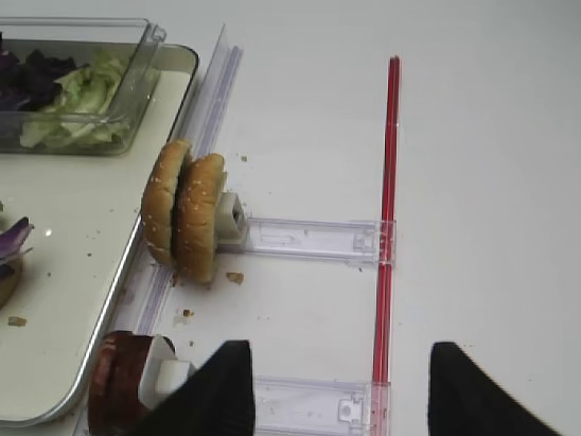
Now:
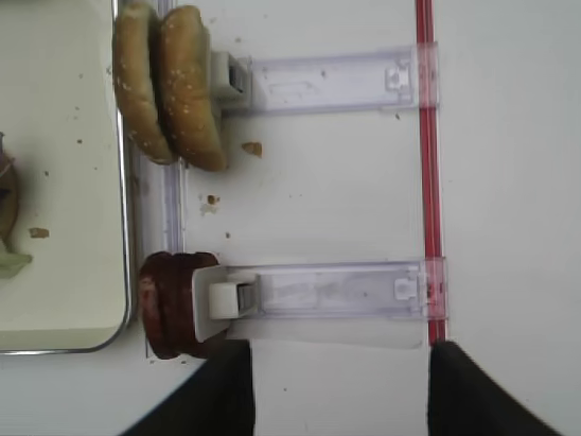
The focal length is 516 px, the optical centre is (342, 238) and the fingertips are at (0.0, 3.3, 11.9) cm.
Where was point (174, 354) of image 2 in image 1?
[108, 431]
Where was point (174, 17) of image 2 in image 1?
[206, 155]
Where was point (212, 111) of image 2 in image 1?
[214, 227]
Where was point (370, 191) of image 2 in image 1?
[329, 322]
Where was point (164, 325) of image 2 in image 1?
[110, 384]
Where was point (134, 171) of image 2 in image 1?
[125, 283]
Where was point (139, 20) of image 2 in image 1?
[182, 146]
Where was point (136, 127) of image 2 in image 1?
[152, 212]
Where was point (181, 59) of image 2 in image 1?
[204, 176]
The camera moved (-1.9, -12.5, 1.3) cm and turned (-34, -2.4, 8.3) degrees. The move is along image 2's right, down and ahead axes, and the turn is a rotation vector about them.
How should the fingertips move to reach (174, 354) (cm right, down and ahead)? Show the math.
Match in image 1: (108, 431)
Lens distortion: small
Without the rotation = (108, 431) rotated by (34, 2.4, -8.3) degrees = (152, 143)
Shift in y = 143 - 354 = -211 px
Pixels from centre = 143 - 238 = -95 px
Depth = (focal length · move down - pixels from centre · move ahead) / shift = (516 · (-12.5) - (-95) · 1.3) / (-211) = (-6450 - (-123.5)) / (-211) = -6326.5 / (-211) = 30.0 cm
Right of the camera = (x - centre x) · depth / focal length = (174 - 342) · 30.0 / 516 = -9.8 cm
Down from the camera = (y - centre y) · depth / focal length = (354 - 238) · 30.0 / 516 = 6.7 cm
Offset = (right, down, depth) - fingertips = (-9.8, 6.7, 30.0) - (0.0, 3.3, 11.9) = (-9.8, 3.4, 18.1) cm
Would closing now pinch that exact spot? no
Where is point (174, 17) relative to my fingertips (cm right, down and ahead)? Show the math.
Match in image 1: (206, 155)
Lens distortion: small
Without the rotation = (206, 155) rotated by (34, 2.4, -8.3) degrees = (147, -209)
Shift in y = -209 - 17 = -226 px
Pixels from centre = -209 - 238 = -447 px
Depth = (focal length · move down - pixels from centre · move ahead) / shift = (516 · (-12.5) - (-447) · 1.3) / (-226) = (-6450 - (-581.1)) / (-226) = -5868.9 / (-226) = 26.0 cm
Right of the camera ≈ -8.4 cm
Down from the camera ≈ -11.0 cm
Offset = (right, down, depth) - fingertips = (-8.4, -11.0, 26.0) - (0.0, 3.3, 11.9) = (-8.4, -14.3, 14.1) cm
Would closing now pinch that exact spot? no
